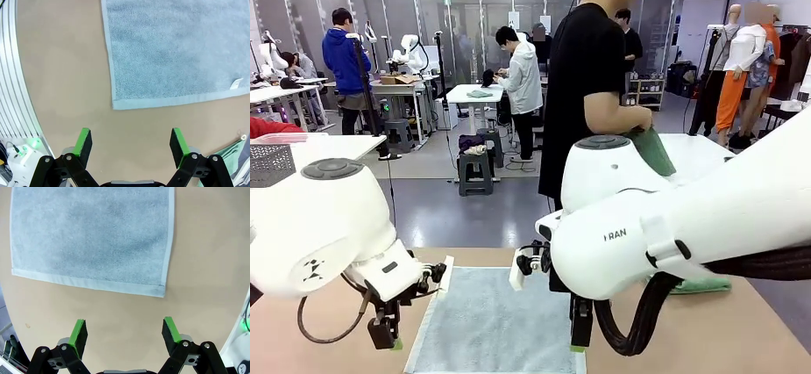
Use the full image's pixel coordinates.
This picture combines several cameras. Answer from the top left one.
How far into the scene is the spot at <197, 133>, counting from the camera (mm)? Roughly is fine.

299 mm.

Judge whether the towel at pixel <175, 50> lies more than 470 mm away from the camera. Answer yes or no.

No.

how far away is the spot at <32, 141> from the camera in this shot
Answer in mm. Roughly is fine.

418 mm.

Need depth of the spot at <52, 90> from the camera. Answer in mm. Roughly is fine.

230 mm.

